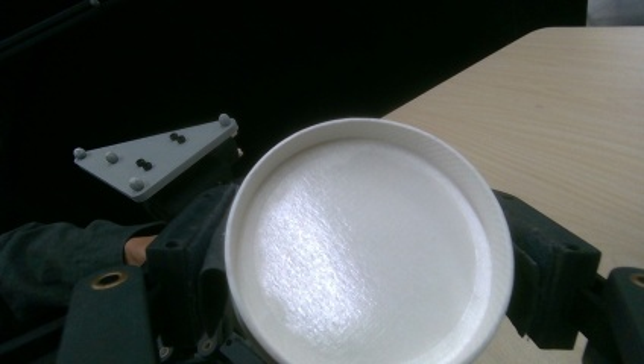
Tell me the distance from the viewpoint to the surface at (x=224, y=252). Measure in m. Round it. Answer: 0.07m
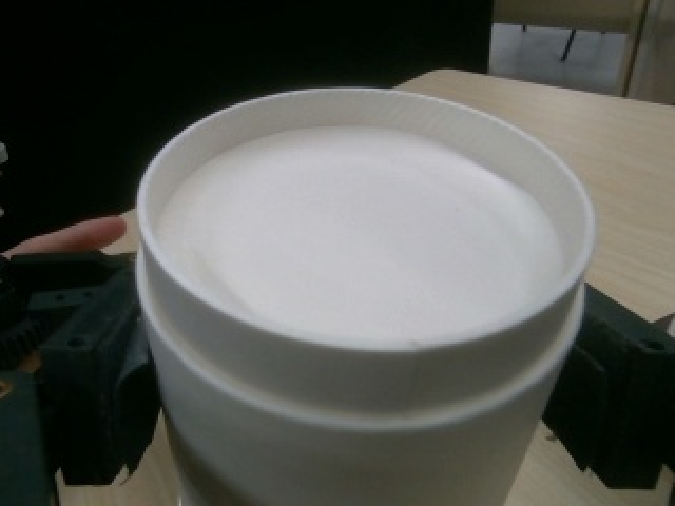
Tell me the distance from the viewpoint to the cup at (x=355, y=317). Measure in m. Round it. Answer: 0.06m
